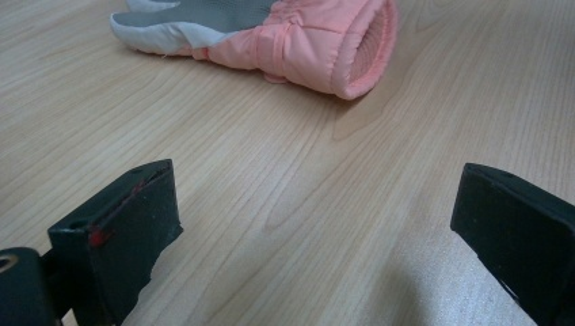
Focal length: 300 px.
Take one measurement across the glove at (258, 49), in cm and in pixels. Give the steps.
Real size ≈ 17.4 cm
Endpoints: (137, 49), (391, 49)
Size in the image = 391 − 137 = 254 px
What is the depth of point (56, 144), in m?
0.163
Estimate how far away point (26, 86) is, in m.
0.199
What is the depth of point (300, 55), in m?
0.157
